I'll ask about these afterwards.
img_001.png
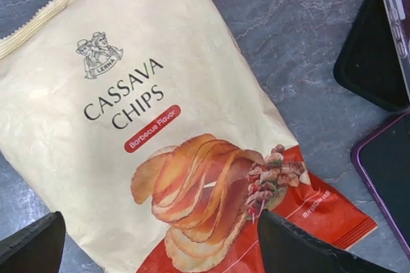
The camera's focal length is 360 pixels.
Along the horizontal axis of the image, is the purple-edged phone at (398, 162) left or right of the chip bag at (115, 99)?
right

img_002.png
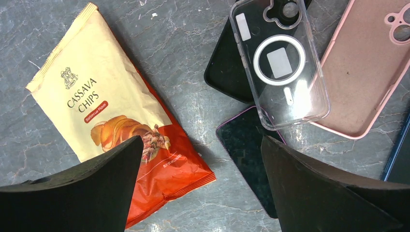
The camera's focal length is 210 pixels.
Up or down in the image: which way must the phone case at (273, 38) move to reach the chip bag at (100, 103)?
down

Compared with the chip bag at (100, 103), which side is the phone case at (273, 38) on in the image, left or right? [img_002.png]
right

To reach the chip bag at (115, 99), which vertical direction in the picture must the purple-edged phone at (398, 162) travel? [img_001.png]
up

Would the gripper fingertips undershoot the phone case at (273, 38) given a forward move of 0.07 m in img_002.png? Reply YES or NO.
YES

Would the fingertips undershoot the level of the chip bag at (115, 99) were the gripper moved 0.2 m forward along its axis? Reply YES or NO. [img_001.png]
NO

